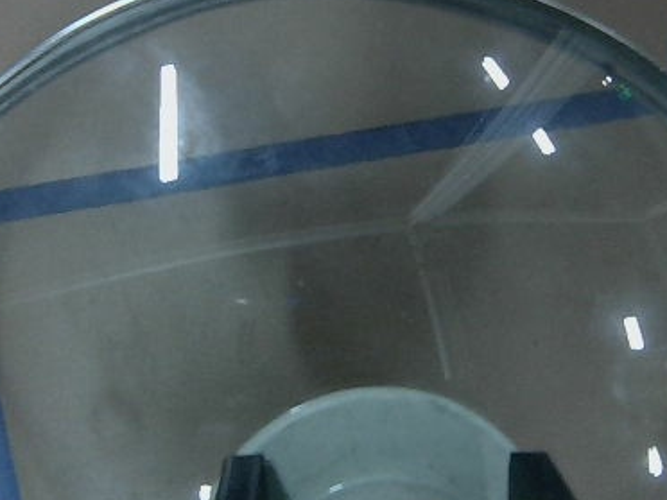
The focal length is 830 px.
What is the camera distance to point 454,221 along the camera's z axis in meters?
0.232

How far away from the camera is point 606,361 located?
0.801 ft

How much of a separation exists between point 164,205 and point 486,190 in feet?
0.293

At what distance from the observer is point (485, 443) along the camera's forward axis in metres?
0.167

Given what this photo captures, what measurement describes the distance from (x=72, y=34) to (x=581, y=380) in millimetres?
172

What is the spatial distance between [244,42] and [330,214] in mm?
54

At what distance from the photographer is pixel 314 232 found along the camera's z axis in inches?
9.28

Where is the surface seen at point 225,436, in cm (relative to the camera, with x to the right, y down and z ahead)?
(-3.3, 5.6, 25.2)

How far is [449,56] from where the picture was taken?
0.707 feet

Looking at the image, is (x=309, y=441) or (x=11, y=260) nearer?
(x=309, y=441)

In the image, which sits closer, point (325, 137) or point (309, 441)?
point (309, 441)

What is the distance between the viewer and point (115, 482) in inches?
9.95

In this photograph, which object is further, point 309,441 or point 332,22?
point 332,22

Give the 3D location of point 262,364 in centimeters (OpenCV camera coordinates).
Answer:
(-2.1, 3.4, 24.8)

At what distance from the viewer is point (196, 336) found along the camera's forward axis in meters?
0.245

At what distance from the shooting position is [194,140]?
223mm

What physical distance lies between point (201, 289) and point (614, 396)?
0.126 m

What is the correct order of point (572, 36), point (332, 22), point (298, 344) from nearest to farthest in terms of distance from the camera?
1. point (572, 36)
2. point (332, 22)
3. point (298, 344)

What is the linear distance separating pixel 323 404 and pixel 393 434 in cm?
1.6

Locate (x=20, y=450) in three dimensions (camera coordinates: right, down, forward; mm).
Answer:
(-93, 60, 250)

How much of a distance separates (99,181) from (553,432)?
154 mm

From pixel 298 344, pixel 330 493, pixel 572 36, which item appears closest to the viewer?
pixel 330 493

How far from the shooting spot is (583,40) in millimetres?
189
